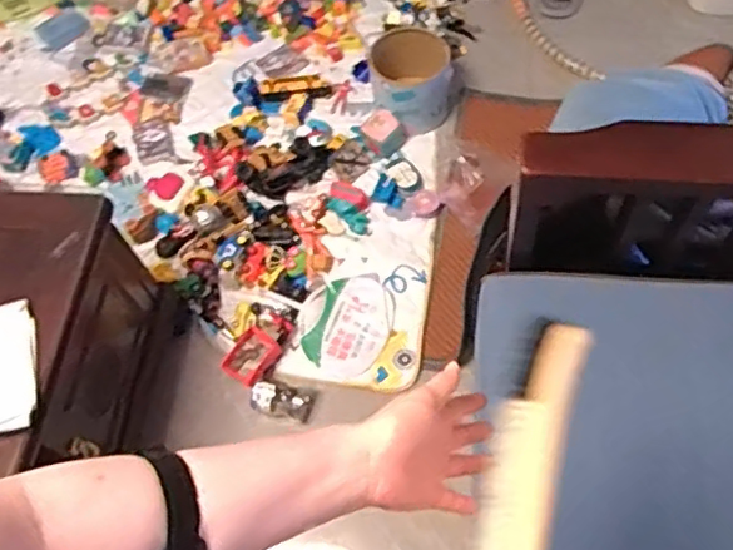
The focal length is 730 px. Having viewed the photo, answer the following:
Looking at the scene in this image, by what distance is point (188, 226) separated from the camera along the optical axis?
1.768 meters

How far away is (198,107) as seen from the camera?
6.602ft

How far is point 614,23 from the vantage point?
221.7 centimetres

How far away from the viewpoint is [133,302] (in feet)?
5.178

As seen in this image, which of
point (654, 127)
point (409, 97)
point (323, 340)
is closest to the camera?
point (654, 127)

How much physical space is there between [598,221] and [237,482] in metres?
0.826

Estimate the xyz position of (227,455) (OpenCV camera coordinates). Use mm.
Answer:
(-91, 118, 504)

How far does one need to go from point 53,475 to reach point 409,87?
154.5cm

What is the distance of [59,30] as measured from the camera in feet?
7.119

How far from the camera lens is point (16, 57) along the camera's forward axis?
83.72 inches

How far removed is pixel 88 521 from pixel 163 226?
1.425 meters

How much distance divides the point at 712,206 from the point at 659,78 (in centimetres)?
39.1

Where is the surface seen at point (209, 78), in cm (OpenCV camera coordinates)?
(-43.9, -56.1, 207.4)

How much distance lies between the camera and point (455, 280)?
1686mm

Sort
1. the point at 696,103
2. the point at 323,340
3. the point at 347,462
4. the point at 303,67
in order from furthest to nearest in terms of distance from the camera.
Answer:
the point at 303,67 → the point at 323,340 → the point at 696,103 → the point at 347,462

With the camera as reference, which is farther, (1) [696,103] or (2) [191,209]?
(2) [191,209]

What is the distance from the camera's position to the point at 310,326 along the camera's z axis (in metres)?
1.666

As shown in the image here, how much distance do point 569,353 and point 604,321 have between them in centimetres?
73.4

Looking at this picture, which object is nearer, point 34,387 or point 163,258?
point 34,387

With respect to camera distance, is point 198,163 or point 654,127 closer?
point 654,127

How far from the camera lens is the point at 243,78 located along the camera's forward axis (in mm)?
2029

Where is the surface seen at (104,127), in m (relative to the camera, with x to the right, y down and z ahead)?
(-0.699, -0.402, 2.001)

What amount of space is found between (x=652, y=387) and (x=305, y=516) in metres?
0.946
